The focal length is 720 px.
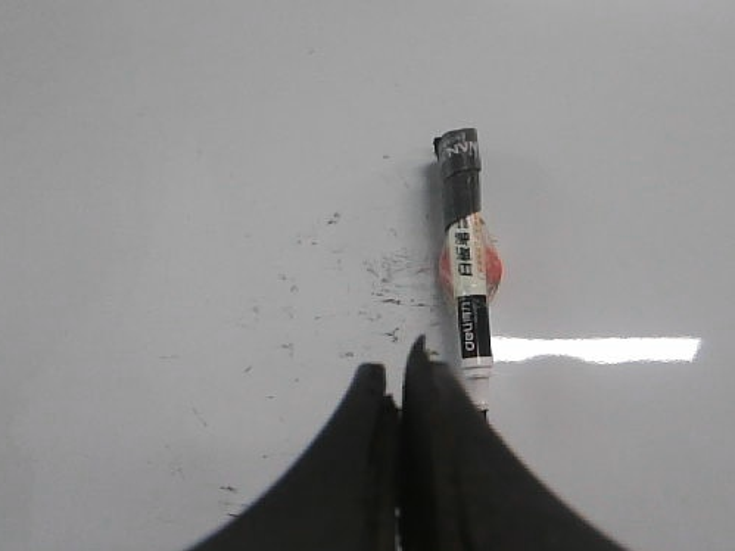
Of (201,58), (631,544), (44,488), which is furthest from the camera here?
(201,58)

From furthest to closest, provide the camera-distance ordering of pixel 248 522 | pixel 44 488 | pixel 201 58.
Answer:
1. pixel 201 58
2. pixel 44 488
3. pixel 248 522

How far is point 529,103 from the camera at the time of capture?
0.36 meters

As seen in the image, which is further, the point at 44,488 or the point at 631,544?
the point at 44,488

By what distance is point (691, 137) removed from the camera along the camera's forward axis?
35.3 cm

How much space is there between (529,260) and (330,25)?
15.8 centimetres

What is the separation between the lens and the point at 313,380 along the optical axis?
0.35 metres

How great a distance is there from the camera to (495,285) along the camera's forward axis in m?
0.34

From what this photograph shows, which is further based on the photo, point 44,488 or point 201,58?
point 201,58

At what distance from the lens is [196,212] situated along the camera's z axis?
36.4 cm

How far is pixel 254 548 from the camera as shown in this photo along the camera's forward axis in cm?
6.4

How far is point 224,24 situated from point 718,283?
27.9 centimetres

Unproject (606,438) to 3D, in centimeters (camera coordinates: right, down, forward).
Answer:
(11.0, 7.5, 33.4)

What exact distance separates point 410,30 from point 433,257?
0.12 m

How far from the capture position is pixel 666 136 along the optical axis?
35.4 cm

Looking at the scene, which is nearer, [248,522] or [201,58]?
[248,522]

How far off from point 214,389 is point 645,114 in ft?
0.82

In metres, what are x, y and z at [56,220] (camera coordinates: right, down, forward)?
(-0.152, -0.027, 0.368)

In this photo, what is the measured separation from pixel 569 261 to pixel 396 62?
0.13 metres

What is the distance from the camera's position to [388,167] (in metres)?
0.36

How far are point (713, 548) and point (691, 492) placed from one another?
0.99 inches

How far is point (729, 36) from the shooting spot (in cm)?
35.8

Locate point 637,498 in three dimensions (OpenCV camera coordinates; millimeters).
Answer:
(123, 101, 329)
